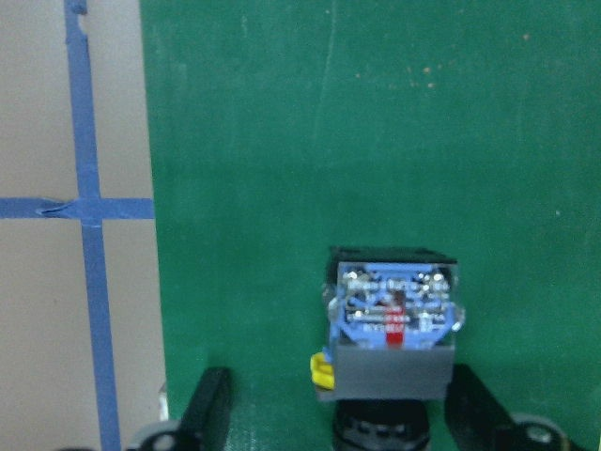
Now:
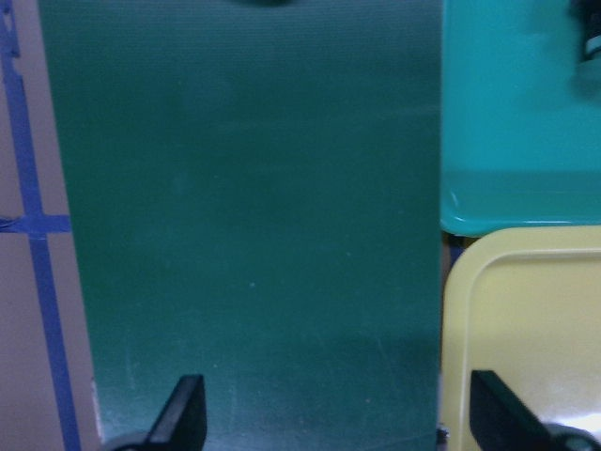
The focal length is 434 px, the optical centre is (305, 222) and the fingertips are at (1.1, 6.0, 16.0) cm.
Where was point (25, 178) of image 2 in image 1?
[83, 156]
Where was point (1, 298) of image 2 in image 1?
[47, 294]
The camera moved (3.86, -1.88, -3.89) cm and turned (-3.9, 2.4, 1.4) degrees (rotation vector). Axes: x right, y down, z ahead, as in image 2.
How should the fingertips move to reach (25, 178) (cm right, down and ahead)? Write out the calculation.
Match in image 1: (83, 156)
Lens distortion: small
Corrected for the turn = (83, 156) rotated by (3.9, -2.4, -1.4) degrees = (55, 129)
Shift in y = 129 − 178 = -49 px
Pixels from centre = 129 − 222 = -93 px
Depth = (focal length × move down − pixels from centre × move ahead) / shift = (434 × (-1.88) − (-93) × (-3.89)) / (-49) = (-815.92 − 361.77) / (-49) = -1177.69 / (-49) = 24.0 cm
Right of the camera = (x − centre x) × depth / focal length = (25 − 305) × 24.0 / 434 = -15.5 cm
Down from the camera = (y − centre y) × depth / focal length = (178 − 222) × 24.0 / 434 = -2.4 cm
From the fingertips = (right, down, depth) − fingertips = (-15.5, -2.4, 24.0) − (1.1, 6.0, 16.0) = (-16.6, -8.4, 8.0) cm
Between the fingers? no
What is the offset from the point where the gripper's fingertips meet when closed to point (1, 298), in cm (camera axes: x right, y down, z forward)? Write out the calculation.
Match in image 1: (47, 294)
Lens distortion: small
Corrected for the turn = (47, 294) rotated by (3.9, -2.4, -1.4) degrees = (26, 272)
Shift in y = 272 − 298 = -26 px
Pixels from centre = 272 − 222 = 50 px
Depth = (focal length × move down − pixels from centre × move ahead) / shift = (434 × (-1.88) − 50 × (-3.89)) / (-26) = (-815.92 − (-194.5)) / (-26) = -621.42 / (-26) = 23.9 cm
Right of the camera ≈ -16.9 cm
Down from the camera ≈ 4.2 cm
From the fingertips = (right, down, depth) − fingertips = (-16.9, 4.2, 23.9) − (1.1, 6.0, 16.0) = (-18.0, -1.8, 7.9) cm
Between the fingers? no
